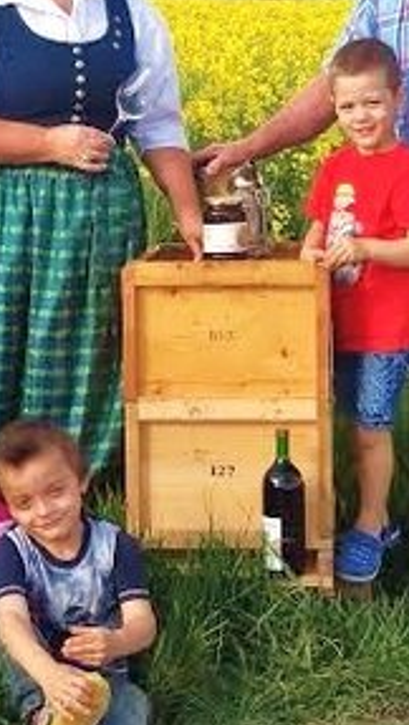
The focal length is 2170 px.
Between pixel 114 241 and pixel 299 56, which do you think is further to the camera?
pixel 299 56

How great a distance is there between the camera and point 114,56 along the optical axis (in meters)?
4.93

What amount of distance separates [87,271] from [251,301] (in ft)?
1.32

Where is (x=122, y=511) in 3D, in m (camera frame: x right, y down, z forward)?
(-0.20, 0.36, 5.26)

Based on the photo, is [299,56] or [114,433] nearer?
[114,433]

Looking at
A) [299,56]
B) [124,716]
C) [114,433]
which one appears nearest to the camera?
[124,716]

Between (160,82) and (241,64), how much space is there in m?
4.77

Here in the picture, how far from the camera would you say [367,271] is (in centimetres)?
504

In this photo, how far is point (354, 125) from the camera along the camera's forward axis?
16.1ft

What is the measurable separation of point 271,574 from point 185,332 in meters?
0.60

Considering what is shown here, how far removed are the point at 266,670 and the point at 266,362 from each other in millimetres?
696

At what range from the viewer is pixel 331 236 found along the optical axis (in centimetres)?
500

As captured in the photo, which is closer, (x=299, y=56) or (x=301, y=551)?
(x=301, y=551)

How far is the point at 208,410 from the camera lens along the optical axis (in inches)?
197

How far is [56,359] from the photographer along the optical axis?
200 inches

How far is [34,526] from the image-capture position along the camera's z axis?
4.45 meters

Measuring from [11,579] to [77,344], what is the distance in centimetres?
86

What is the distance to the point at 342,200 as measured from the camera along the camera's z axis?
501 cm

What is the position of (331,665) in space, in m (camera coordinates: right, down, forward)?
(0.29, 0.68, 4.93)

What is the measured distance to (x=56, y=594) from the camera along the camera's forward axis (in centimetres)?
451

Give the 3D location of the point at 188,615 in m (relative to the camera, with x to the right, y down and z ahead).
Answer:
(-0.04, 0.56, 4.83)

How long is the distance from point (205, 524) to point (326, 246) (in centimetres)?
71

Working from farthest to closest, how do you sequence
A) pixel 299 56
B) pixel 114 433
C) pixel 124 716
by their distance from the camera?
pixel 299 56, pixel 114 433, pixel 124 716
